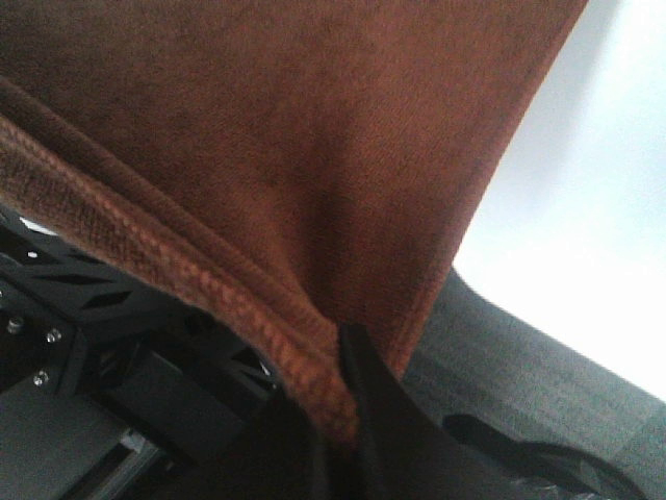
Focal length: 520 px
1. Find the distance between the spot at pixel (573, 82) and the camera.
23.2 centimeters.
2. What is the distance between the camera and the spot at pixel (618, 304)?
25.1 centimeters.
3. From where this photo was taken, how far away is the spot at pixel (184, 347)?
45.9 centimeters.
4. Camera-wise, the spot at pixel (34, 432) or the spot at pixel (603, 282), which is closer?
The spot at pixel (603, 282).
5. What's the depth of the spot at pixel (570, 334) in this frame?
26.4 centimeters.
6. In this picture, how far from the camera is the spot at pixel (511, 161)?
24.8 centimeters.
7. how far is it the spot at pixel (511, 161) to the spot at pixel (618, 304)
8.5 centimeters.
